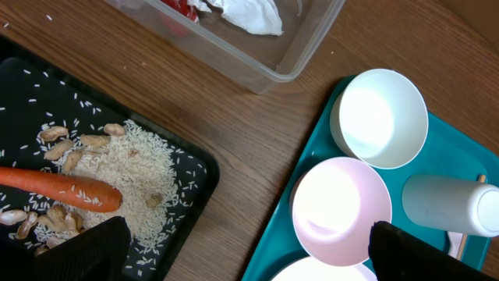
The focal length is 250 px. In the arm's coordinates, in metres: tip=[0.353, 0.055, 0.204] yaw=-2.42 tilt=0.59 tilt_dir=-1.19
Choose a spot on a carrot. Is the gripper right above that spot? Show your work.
Carrot: at (62, 189)
Spot straight below the gripper: (211, 186)
Error right in the picture ≈ -0.147 m
Error up in the picture ≈ -0.001 m
Picture right, in the arm's axes = (cos(yaw), sin(yaw)) = (cos(-2.42), sin(-2.42)) = (-0.751, -0.661)
Picture up, in the arm's axes = (-sin(yaw), cos(yaw)) = (0.661, -0.751)
Move = error right × picture right + error up × picture up = -0.147 × (-0.751, -0.661) + (-0.001) × (0.661, -0.751) = (0.110, 0.098) m
Goal = tip + move = (0.353, 0.055) + (0.110, 0.098) = (0.463, 0.153) m
Length of the move = √(0.110² + 0.098²) = 0.147 m
Lined up (within 0.02 m)? 0.147 ≥ 0.02, so no
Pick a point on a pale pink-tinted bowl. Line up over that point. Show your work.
Pale pink-tinted bowl: at (341, 209)
Spot straight below the gripper: (211, 186)
Error right in the picture ≈ 0.166 m
Error up in the picture ≈ -0.031 m
Picture right, in the arm's axes = (cos(yaw), sin(yaw)) = (cos(-2.42), sin(-2.42)) = (-0.751, -0.661)
Picture up, in the arm's axes = (-sin(yaw), cos(yaw)) = (0.661, -0.751)
Move = error right × picture right + error up × picture up = 0.166 × (-0.751, -0.661) + (-0.031) × (0.661, -0.751) = (-0.145, -0.086) m
Goal = tip + move = (0.353, 0.055) + (-0.145, -0.086) = (0.208, -0.031) m
Length of the move = √((-0.145)² + (-0.086)²) = 0.169 m
Lined up to begin with (within 0.02 m)? 0.169 ≥ 0.02, so no
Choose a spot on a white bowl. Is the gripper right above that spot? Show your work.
White bowl: at (380, 116)
Spot straight below the gripper: (211, 186)
Error right in the picture ≈ 0.227 m
Error up in the picture ≈ 0.092 m
Picture right, in the arm's axes = (cos(yaw), sin(yaw)) = (cos(-2.42), sin(-2.42)) = (-0.751, -0.661)
Picture up, in the arm's axes = (-sin(yaw), cos(yaw)) = (0.661, -0.751)
Move = error right × picture right + error up × picture up = 0.227 × (-0.751, -0.661) + 0.092 × (0.661, -0.751) = (-0.110, -0.219) m
Goal = tip + move = (0.353, 0.055) + (-0.110, -0.219) = (0.243, -0.164) m
Length of the move = √((-0.110)² + (-0.219)²) = 0.245 m
Lined up (within 0.02 m)? 0.245 ≥ 0.02, so no
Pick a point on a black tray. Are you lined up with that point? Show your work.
Black tray: at (31, 101)
Spot straight below the gripper: (211, 186)
Error right in the picture ≈ -0.193 m
Error up in the picture ≈ 0.091 m
Picture right, in the arm's axes = (cos(yaw), sin(yaw)) = (cos(-2.42), sin(-2.42)) = (-0.751, -0.661)
Picture up, in the arm's axes = (-sin(yaw), cos(yaw)) = (0.661, -0.751)
Move = error right × picture right + error up × picture up = -0.193 × (-0.751, -0.661) + 0.091 × (0.661, -0.751) = (0.205, 0.059) m
Goal = tip + move = (0.353, 0.055) + (0.205, 0.059) = (0.558, 0.114) m
Length of the move = √(0.205² + 0.059²) = 0.213 m
Lined up (within 0.02 m)? 0.213 ≥ 0.02, so no
